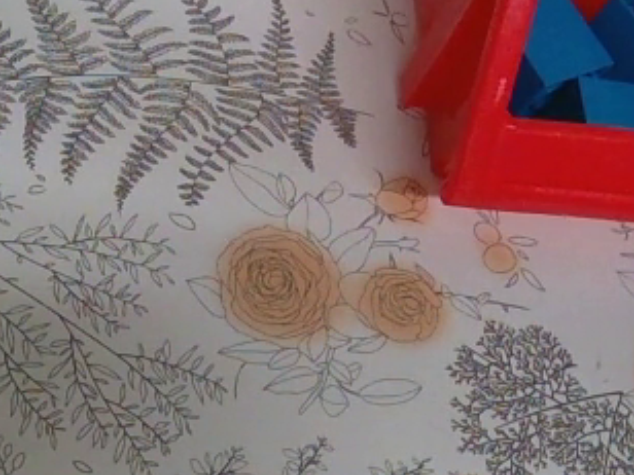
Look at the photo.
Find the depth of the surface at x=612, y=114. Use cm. 28.4
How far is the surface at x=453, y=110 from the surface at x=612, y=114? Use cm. 5.2
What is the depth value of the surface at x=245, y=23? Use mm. 302
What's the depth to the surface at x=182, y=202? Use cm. 26.0
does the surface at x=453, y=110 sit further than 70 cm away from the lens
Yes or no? No
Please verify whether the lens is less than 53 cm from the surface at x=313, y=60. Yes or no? Yes
